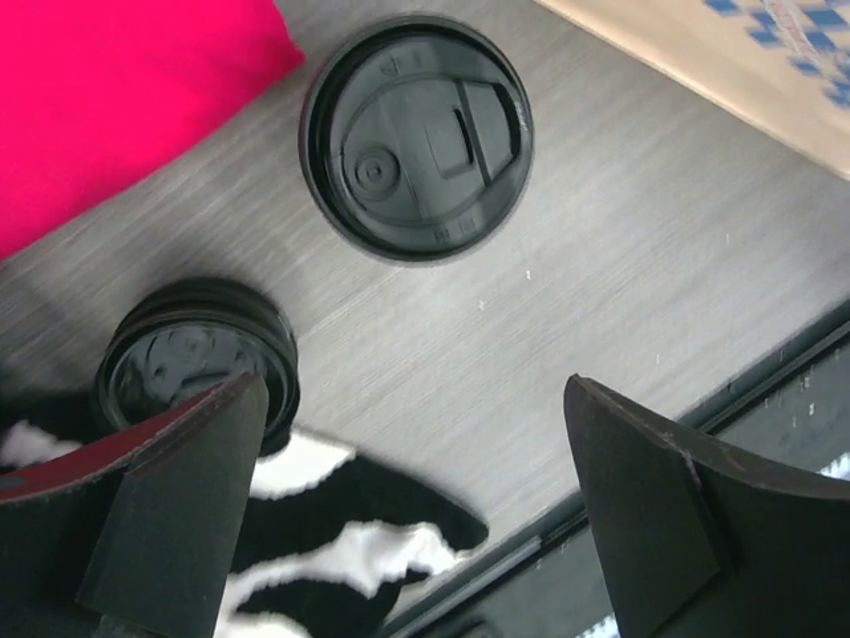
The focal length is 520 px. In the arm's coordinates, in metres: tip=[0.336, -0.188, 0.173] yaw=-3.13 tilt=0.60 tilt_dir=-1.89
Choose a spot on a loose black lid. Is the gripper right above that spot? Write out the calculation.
Loose black lid: pixel (197, 360)
Going straight down, the gripper lands at: (355, 270)
Gap right in the image ~ -0.081 m
Gap up in the image ~ -0.030 m
Image right, in the arm's axes = (cos(yaw), sin(yaw)) = (cos(-3.13), sin(-3.13)) = (-1.000, -0.012)
Image up, in the arm's axes = (-sin(yaw), cos(yaw)) = (0.012, -1.000)
Move = gap right * image right + gap up * image up = -0.081 * (-1.000, -0.012) + (-0.030) * (0.012, -1.000) = (0.081, 0.031) m
Goal = tip + move = (0.336, -0.188) + (0.081, 0.031) = (0.417, -0.157) m
Length of the move = sqrt(0.081**2 + 0.031**2) = 0.087 m
Lined up (within 0.02 m)? 0.087 >= 0.02, so no
